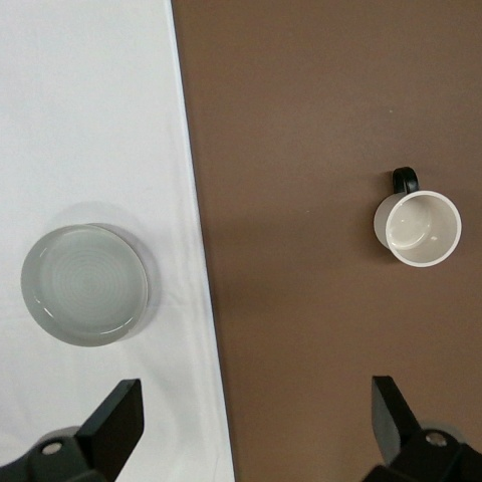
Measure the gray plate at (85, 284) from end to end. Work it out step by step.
Actual size ~ 18.6 cm
Opposite edges: (48, 234), (122, 337)
Size in pixels = sqrt((122 - 48)**2 + (337 - 234)**2) = 127 px
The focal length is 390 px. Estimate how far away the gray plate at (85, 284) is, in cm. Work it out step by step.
Distance from the camera = focal length * actual size / size in pixels = 390 * 18.6 / 127 = 57.1 cm
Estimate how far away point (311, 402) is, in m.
0.61
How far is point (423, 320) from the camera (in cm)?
58.8
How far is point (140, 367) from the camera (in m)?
0.60
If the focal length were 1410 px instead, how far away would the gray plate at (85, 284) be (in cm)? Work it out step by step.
Distance from the camera = focal length * actual size / size in pixels = 1410 * 18.6 / 127 = 206.5 cm
